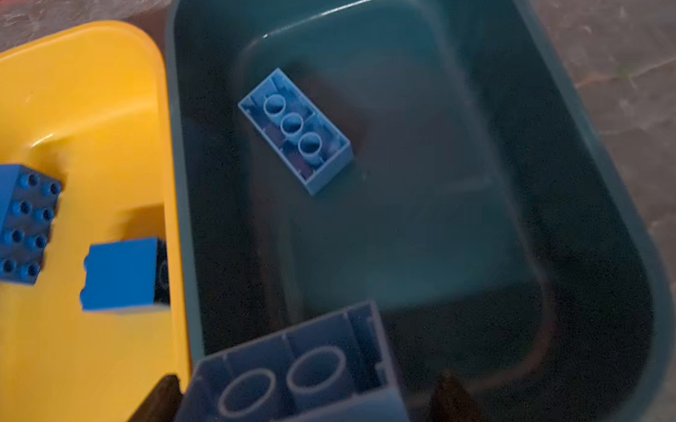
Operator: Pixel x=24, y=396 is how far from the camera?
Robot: Estimated at 22.4 cm.
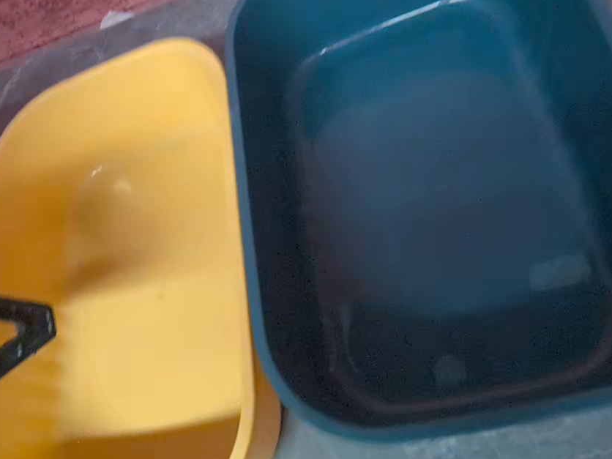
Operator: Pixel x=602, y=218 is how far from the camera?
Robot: Estimated at 23.0 cm.
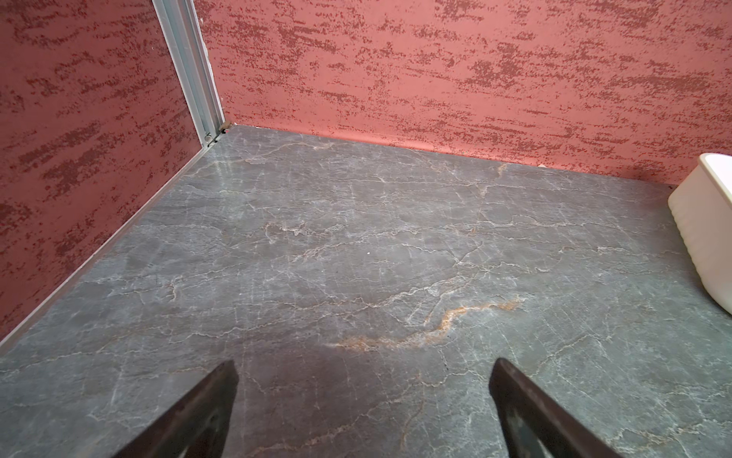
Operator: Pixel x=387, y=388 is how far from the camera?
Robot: Estimated at 17.7 cm.
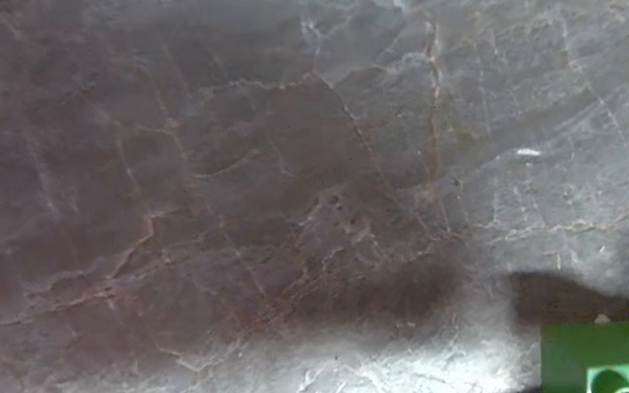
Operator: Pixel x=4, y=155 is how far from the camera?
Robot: Estimated at 14.6 cm.
